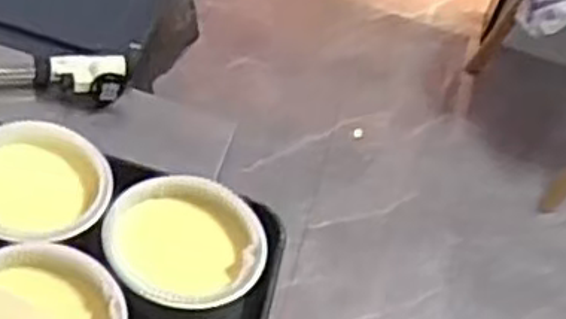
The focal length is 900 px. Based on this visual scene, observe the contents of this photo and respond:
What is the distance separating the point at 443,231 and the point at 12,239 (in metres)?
1.323

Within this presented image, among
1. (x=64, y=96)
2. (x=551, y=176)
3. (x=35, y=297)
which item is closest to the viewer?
(x=35, y=297)

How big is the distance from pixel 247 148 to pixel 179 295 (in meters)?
1.202

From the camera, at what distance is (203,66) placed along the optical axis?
212.9cm

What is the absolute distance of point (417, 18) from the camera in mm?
2401

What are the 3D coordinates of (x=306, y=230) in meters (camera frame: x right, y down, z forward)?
(0.041, 0.139, 1.846)

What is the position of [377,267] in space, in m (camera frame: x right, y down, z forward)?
(0.176, 0.206, 1.827)

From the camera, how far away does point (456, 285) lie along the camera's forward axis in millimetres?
1848

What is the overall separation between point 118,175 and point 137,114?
0.131 m

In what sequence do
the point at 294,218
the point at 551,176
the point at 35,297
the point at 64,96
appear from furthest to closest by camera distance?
the point at 551,176 → the point at 294,218 → the point at 64,96 → the point at 35,297

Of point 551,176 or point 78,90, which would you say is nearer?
point 78,90

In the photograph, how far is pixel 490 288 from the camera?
1.863 m

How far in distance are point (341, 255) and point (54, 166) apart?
42.60 inches

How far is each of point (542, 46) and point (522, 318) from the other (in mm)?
805

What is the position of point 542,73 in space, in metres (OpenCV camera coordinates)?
(0.635, -0.218, 2.371)

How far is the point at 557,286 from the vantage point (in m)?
1.899

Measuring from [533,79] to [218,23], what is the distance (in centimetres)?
79.9

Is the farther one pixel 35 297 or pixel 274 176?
pixel 274 176

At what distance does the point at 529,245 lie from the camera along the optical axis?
6.410ft

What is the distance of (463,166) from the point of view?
210.8cm

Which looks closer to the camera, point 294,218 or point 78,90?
point 78,90

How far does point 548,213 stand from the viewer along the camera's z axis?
6.636ft

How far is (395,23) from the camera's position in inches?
92.53
